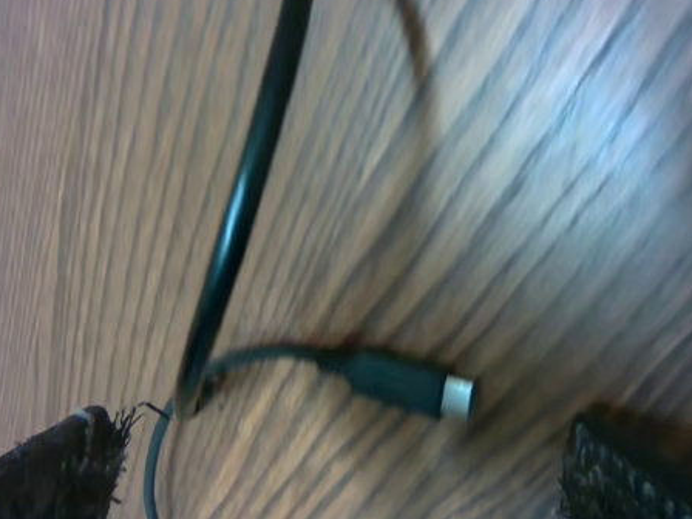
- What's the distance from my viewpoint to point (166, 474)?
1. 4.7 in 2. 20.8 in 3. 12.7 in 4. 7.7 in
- 4. 7.7 in
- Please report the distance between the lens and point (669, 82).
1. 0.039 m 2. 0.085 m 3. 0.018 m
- 2. 0.085 m
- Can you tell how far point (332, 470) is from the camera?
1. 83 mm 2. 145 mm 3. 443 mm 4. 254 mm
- 2. 145 mm
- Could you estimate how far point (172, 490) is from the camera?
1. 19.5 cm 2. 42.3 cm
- 1. 19.5 cm
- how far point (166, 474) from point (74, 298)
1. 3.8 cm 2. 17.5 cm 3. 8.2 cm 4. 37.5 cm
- 3. 8.2 cm
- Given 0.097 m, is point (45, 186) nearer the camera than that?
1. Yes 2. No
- 2. No
